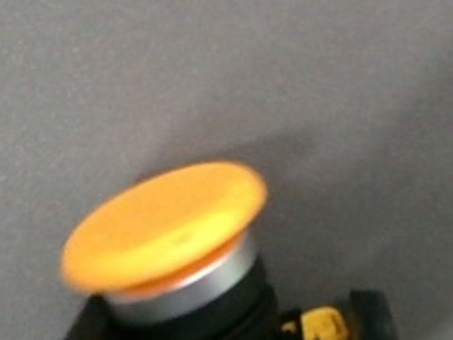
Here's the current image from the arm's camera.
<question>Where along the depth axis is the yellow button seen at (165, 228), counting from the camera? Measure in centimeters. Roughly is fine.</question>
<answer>About 13 cm from the camera.</answer>
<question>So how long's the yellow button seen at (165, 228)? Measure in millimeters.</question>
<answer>My estimate is 41 mm.</answer>
